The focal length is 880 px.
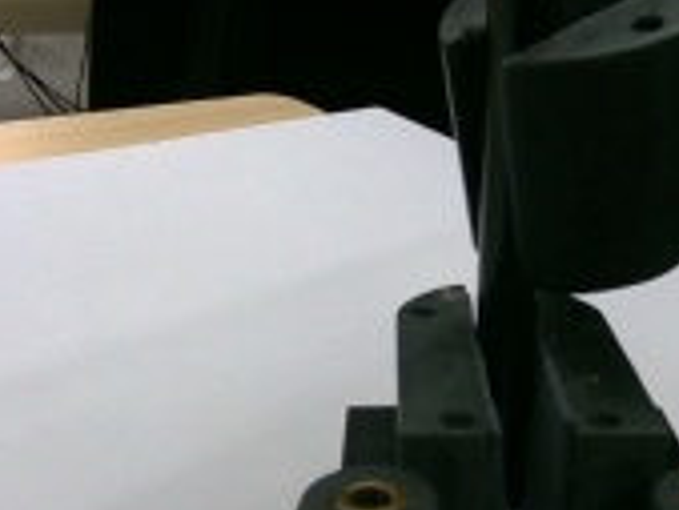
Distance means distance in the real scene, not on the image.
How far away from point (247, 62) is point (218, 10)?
0.09 meters

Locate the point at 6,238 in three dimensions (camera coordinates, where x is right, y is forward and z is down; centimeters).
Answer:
(-13.4, 36.8, -0.6)

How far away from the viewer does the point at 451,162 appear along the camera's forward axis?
558 mm

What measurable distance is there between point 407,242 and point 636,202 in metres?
0.36

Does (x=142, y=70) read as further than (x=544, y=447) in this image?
Yes

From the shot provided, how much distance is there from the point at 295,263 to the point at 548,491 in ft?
1.03

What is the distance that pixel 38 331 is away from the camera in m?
0.32

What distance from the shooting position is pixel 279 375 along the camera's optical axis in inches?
12.51

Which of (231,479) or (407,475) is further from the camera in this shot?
(231,479)

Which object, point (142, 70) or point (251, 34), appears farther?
point (142, 70)

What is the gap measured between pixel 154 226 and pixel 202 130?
0.19 meters

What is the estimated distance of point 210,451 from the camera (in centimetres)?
27.4

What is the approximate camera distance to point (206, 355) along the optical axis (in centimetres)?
32.0

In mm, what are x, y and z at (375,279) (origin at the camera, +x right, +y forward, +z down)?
(17, 397, 11)

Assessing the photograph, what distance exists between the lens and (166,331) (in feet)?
1.08

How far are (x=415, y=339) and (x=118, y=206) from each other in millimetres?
335

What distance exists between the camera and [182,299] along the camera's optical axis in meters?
0.35

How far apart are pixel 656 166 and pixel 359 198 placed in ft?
1.32

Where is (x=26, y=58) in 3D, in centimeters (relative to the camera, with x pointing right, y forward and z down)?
(-59.9, 176.8, -37.7)

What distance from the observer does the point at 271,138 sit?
1.736 ft

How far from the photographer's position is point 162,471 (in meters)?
0.26

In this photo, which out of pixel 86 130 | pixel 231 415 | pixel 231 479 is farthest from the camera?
pixel 86 130

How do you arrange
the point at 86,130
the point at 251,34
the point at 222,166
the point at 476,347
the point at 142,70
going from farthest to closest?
1. the point at 142,70
2. the point at 251,34
3. the point at 86,130
4. the point at 222,166
5. the point at 476,347
